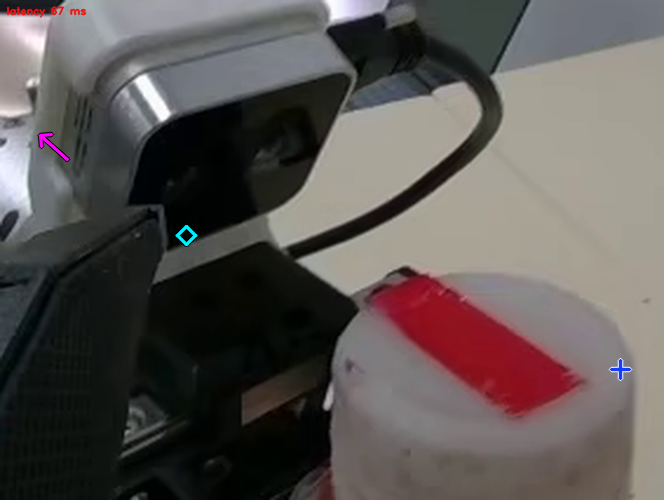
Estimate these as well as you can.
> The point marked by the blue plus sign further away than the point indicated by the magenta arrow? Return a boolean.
false
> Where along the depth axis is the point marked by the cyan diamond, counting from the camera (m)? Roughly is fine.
0.18 metres
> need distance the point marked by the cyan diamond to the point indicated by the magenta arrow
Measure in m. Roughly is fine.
0.03 metres
